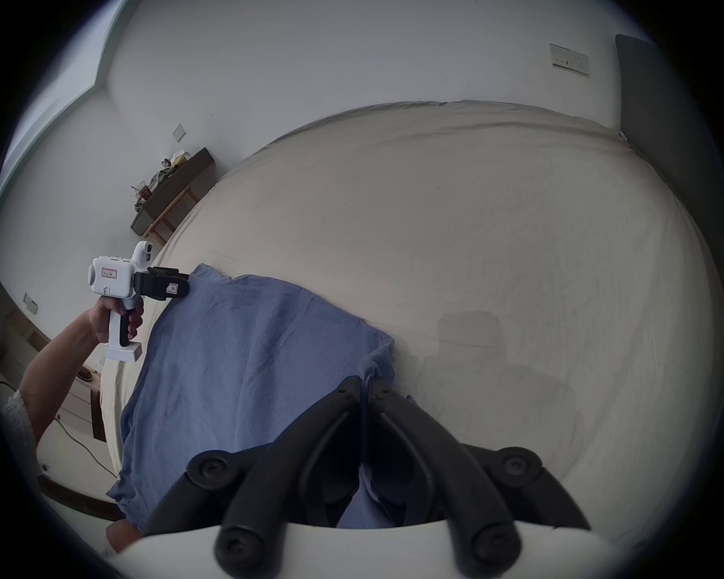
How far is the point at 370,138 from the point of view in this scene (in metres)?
0.46

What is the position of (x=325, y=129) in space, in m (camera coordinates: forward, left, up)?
(0.693, 0.143, 0.636)

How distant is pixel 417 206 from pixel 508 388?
222 millimetres

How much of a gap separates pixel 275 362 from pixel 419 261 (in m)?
0.17

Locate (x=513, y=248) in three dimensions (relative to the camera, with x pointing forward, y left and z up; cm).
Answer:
(17.6, -15.0, 4.1)

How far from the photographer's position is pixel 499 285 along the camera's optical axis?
162mm

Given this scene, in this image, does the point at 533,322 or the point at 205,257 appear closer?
the point at 533,322

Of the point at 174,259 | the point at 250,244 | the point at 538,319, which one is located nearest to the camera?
the point at 538,319

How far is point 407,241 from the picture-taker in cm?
22.4

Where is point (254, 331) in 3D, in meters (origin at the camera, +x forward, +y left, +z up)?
(0.209, 0.114, -0.045)

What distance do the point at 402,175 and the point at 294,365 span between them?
0.30m

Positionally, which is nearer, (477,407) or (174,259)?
(477,407)

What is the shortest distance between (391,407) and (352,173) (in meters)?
0.39

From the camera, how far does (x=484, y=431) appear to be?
0.11 m

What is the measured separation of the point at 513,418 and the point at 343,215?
0.30 meters

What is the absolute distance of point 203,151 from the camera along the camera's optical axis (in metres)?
1.00

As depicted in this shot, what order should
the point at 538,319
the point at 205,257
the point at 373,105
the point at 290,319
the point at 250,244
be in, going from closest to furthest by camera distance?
the point at 538,319, the point at 290,319, the point at 250,244, the point at 205,257, the point at 373,105

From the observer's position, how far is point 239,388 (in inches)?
7.11

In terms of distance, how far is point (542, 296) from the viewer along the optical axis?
142mm

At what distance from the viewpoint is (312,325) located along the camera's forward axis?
0.20m

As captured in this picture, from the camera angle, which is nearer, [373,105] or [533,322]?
[533,322]

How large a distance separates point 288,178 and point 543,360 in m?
0.57

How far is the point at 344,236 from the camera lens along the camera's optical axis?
26.2 cm
